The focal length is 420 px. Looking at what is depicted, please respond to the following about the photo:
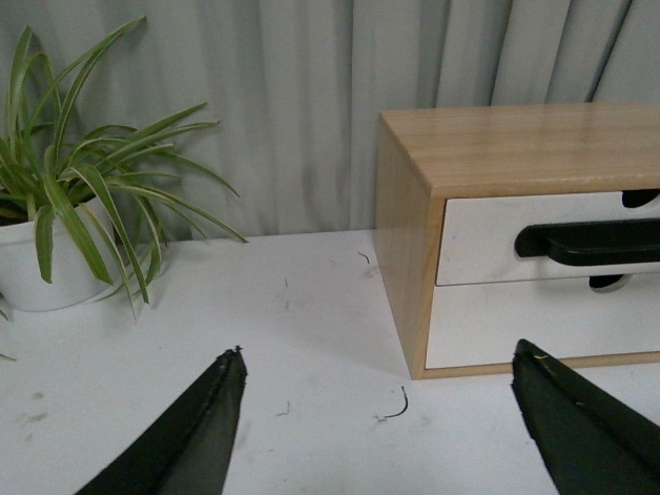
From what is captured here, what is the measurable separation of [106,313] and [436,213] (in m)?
0.423

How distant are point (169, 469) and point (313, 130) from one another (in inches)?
22.44

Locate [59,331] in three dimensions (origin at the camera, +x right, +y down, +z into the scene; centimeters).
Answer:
(-32.1, 10.0, 49.0)

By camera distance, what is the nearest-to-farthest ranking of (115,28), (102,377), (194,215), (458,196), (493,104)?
(458,196) → (102,377) → (115,28) → (493,104) → (194,215)

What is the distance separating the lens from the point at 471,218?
32.2 cm

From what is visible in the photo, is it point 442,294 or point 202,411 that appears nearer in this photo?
point 202,411

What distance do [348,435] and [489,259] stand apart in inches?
7.63

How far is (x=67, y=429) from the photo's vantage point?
373mm

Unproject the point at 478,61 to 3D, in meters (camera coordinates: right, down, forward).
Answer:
(0.199, -0.249, 0.562)

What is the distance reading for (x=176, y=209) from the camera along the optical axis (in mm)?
610

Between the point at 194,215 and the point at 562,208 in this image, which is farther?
the point at 194,215

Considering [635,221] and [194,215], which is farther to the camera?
[194,215]

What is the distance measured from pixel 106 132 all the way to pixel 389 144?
38.7cm

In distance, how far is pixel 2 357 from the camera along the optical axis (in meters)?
0.454

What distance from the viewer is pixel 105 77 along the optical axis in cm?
54.0

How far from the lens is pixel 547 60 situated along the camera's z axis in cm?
54.9

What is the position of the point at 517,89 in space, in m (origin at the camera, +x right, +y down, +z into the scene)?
(0.254, -0.214, 0.569)

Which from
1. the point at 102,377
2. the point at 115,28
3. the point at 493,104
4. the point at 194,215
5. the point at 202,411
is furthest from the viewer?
the point at 194,215

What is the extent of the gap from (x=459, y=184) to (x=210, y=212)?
438mm

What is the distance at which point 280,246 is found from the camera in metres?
0.649

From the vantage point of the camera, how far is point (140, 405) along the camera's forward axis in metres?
0.396

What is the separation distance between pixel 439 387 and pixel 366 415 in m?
0.080

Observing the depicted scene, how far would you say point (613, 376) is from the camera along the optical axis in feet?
1.340
